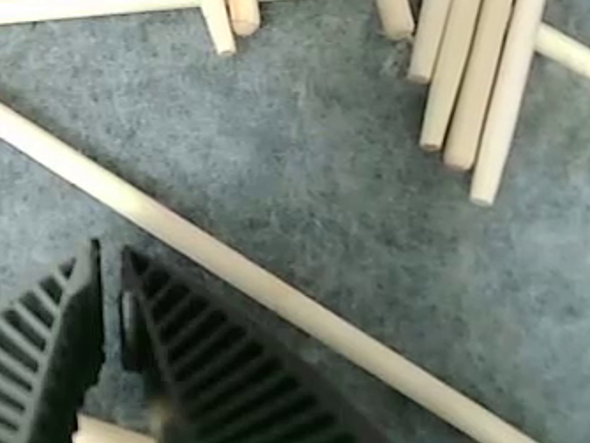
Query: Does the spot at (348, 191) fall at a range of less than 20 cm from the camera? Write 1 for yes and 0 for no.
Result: 1
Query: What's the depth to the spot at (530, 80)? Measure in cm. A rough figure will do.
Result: That's 16 cm.
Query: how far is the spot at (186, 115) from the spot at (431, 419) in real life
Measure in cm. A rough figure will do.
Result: Just about 7 cm.
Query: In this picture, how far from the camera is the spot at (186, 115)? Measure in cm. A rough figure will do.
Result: About 15 cm from the camera.
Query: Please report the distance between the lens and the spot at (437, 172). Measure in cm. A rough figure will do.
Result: Roughly 16 cm.
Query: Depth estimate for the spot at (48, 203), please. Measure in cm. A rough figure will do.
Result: Roughly 14 cm.
